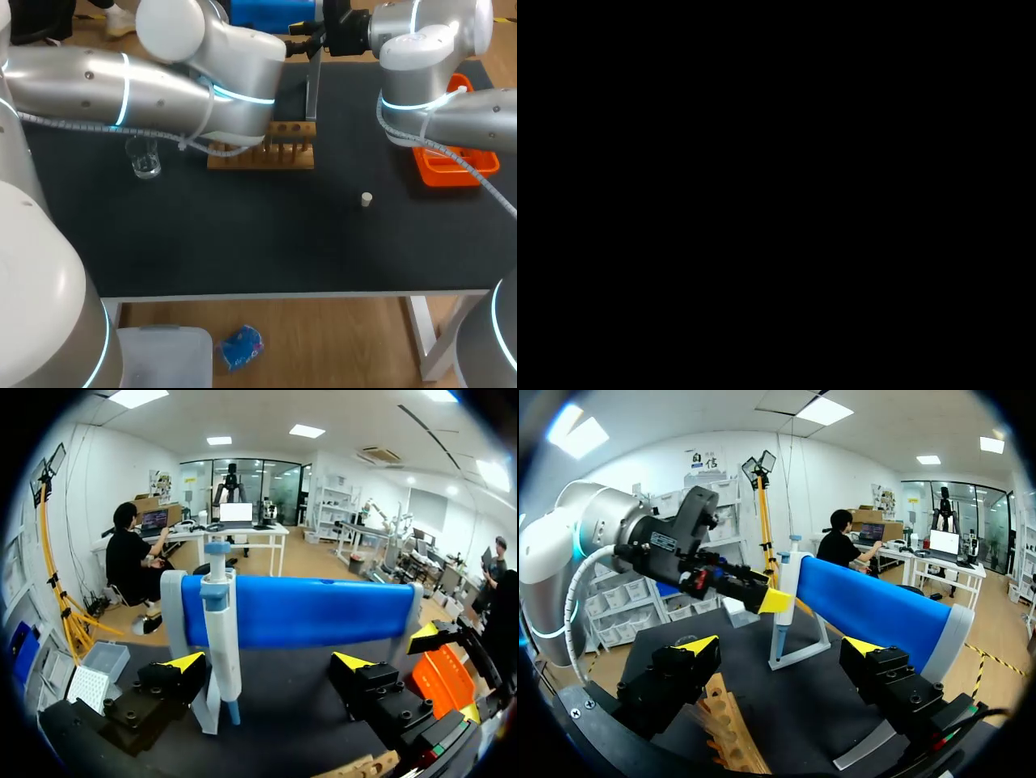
**Question:** What's the range from the camera to the long blue roll at [299, 612]? No need to be exact.
**Answer:** 6 in

**Question:** What's the range from the camera to the spot at pixel [289, 488]? No need to be exact.
**Answer:** 192 in

**Question:** What's the range from the camera to the spot at pixel [291, 728]? No need to be exact.
**Answer:** 9 in

**Question:** What's the range from the camera to the spot at pixel [251, 739]? No need to be exact.
**Answer:** 9 in

**Question:** What's the range from the camera to the spot at pixel [375, 559]? No need to be exact.
**Answer:** 116 in

